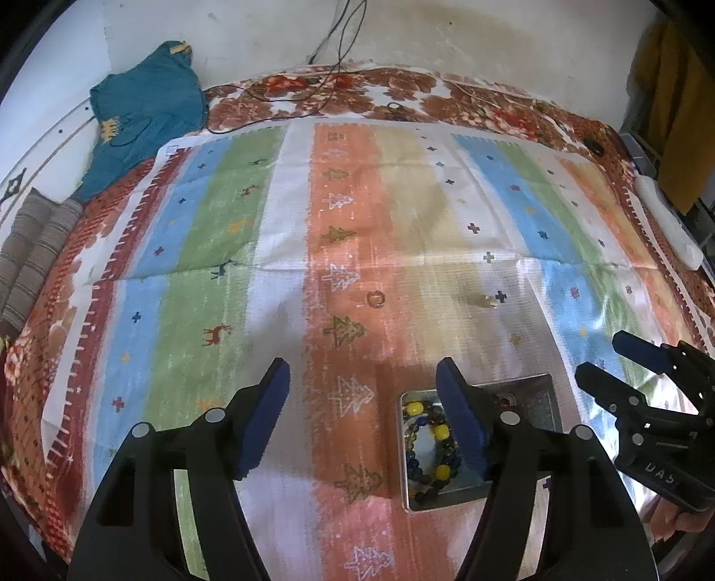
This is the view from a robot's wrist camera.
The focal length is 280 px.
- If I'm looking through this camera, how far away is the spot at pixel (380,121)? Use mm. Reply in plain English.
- The spot at pixel (380,121) is at a depth of 548mm.
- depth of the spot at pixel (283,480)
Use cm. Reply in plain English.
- Along the camera's viewing axis, the spot at pixel (283,480) is 18.7cm out.
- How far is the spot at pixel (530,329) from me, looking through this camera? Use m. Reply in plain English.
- The depth of the spot at pixel (530,329) is 0.281m.
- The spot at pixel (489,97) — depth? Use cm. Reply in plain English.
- The spot at pixel (489,97) lies at roughly 63.1cm from the camera.
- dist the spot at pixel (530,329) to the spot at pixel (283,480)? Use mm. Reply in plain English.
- The spot at pixel (530,329) and the spot at pixel (283,480) are 305mm apart.
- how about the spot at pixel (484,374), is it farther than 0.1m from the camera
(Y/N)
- Y.
